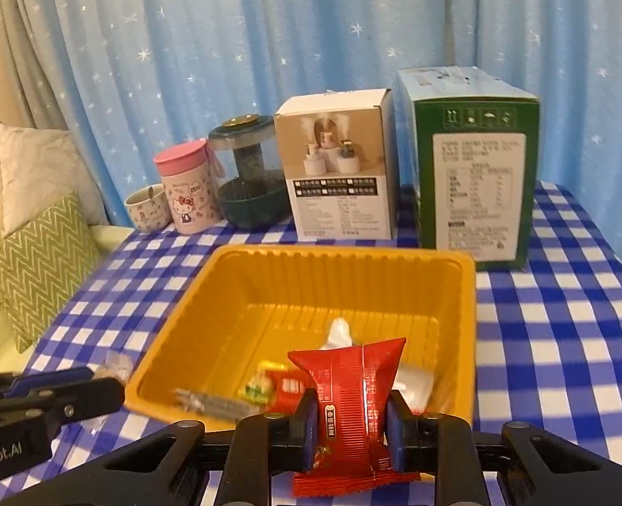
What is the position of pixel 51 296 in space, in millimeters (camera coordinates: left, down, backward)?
(812, 103, -1017)

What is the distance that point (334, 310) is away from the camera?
40.2cm

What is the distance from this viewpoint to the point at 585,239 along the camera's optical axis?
431mm

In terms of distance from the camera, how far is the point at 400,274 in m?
0.360

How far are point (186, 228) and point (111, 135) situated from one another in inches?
28.87

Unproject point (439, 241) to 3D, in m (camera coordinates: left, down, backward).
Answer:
(-0.138, -0.015, -0.407)

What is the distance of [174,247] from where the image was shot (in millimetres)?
606

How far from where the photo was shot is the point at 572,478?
51mm

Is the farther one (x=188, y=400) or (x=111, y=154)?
(x=111, y=154)

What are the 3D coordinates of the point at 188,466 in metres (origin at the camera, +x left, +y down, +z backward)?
(0.027, 0.044, -0.071)

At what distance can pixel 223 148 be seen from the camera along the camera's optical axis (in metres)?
0.541

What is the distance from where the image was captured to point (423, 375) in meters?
0.289

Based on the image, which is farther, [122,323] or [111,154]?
[111,154]

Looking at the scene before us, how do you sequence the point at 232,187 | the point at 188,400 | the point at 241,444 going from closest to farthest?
the point at 241,444 < the point at 188,400 < the point at 232,187

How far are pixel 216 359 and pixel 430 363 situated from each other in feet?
0.691

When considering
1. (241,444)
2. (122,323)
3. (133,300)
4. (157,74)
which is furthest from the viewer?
(157,74)

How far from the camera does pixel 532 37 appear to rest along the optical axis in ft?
1.482

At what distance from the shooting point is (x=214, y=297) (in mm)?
395

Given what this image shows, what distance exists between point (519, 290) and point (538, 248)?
0.317 ft

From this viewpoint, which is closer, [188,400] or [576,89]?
[188,400]

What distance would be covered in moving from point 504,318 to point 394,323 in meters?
0.113

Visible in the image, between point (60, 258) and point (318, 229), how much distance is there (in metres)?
0.941

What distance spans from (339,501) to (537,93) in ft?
2.045
